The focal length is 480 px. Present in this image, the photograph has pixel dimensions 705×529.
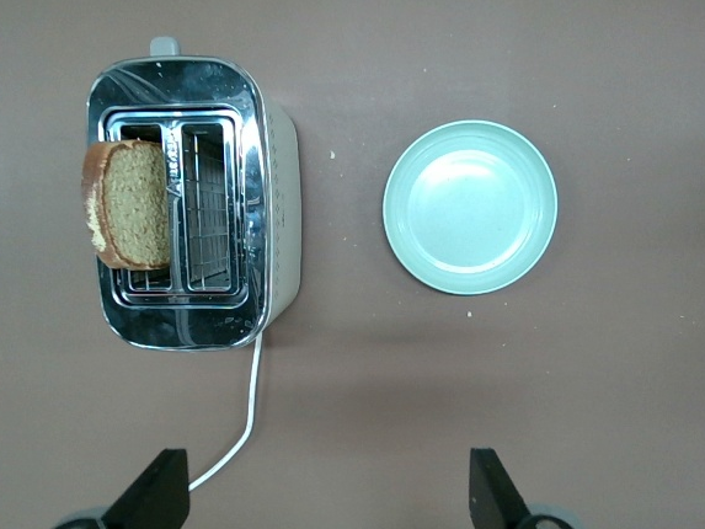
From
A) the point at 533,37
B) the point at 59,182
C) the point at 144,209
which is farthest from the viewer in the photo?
the point at 59,182

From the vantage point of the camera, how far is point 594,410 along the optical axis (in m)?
0.586

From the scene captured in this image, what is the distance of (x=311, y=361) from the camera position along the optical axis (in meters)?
0.599

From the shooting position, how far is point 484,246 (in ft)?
1.853

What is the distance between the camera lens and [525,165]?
0.544 metres

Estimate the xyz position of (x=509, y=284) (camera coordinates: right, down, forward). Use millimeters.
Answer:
(192, 25, 576)

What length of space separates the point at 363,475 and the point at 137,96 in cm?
50.4

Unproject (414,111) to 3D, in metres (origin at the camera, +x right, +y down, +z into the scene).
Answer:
(0.072, -0.179, 0.561)

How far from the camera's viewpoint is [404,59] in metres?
0.556

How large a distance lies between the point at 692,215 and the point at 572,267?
151 millimetres

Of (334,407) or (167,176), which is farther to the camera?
(334,407)

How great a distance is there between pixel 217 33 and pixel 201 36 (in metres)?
0.019

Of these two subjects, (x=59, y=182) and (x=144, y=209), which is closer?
(x=144, y=209)

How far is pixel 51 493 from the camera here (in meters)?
0.638

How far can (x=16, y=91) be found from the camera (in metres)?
0.582

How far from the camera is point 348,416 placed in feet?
1.982

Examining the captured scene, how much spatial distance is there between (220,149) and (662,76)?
50.0 cm

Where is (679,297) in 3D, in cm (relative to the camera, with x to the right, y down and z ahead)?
(39.8, 4.0, 56.7)

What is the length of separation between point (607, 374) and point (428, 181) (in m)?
0.328

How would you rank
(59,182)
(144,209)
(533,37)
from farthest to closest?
(59,182), (533,37), (144,209)

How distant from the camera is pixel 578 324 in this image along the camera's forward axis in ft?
1.891

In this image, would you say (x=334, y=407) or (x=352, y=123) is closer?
(x=352, y=123)

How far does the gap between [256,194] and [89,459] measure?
478 millimetres
